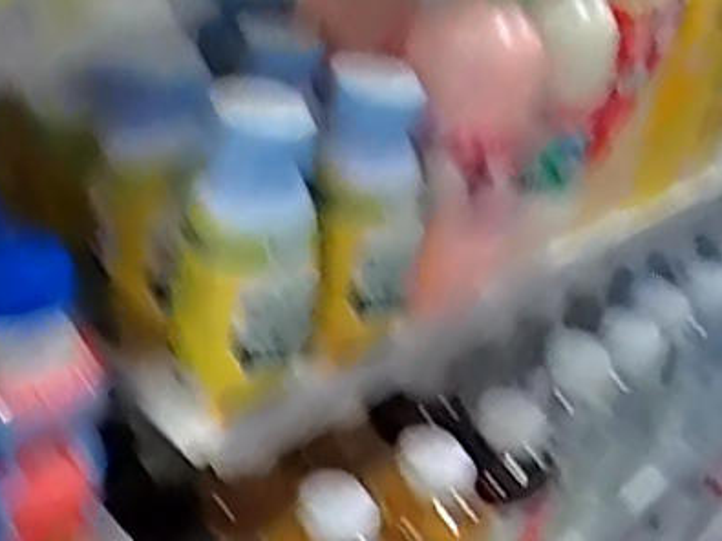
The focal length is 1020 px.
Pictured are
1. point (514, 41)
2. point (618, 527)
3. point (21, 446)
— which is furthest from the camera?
point (618, 527)

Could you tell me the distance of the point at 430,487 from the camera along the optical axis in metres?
0.611

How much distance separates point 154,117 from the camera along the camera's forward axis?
1.290 feet

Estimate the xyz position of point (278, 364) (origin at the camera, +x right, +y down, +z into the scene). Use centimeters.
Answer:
(-3.4, 3.9, 41.6)

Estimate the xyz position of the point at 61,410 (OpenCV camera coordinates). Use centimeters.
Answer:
(-11.1, 5.2, 37.5)

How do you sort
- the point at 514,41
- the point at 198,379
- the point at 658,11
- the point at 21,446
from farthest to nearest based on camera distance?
the point at 658,11
the point at 514,41
the point at 198,379
the point at 21,446

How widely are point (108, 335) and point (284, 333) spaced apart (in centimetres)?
9.0

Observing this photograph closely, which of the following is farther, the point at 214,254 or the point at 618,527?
the point at 618,527

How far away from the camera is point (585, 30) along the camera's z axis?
51.3 cm

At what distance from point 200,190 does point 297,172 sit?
0.039 meters

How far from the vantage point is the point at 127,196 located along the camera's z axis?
41.5 centimetres

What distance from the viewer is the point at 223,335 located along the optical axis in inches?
15.77

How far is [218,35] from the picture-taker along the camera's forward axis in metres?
0.442

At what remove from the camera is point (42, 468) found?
1.252ft

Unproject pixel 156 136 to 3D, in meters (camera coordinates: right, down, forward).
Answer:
(-0.080, -0.052, 0.395)

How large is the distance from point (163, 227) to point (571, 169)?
0.761 ft

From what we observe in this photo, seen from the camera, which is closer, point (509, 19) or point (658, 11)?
point (509, 19)

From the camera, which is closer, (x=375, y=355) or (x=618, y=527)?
(x=375, y=355)

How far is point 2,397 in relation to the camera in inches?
14.16

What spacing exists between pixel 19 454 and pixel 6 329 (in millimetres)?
53

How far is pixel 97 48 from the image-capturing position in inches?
15.91

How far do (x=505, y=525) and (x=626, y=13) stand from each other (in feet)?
1.072
